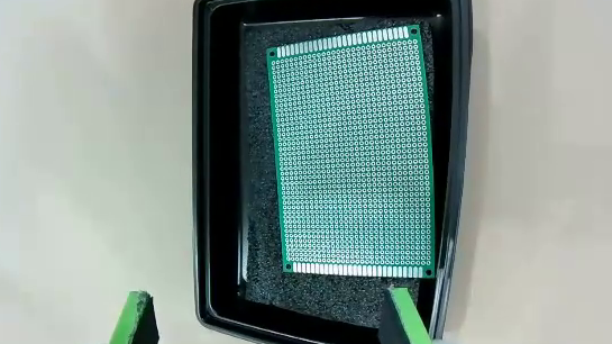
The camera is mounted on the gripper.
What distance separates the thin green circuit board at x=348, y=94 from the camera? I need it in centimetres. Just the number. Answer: 19.1
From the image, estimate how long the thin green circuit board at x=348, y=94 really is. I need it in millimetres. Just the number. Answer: 122
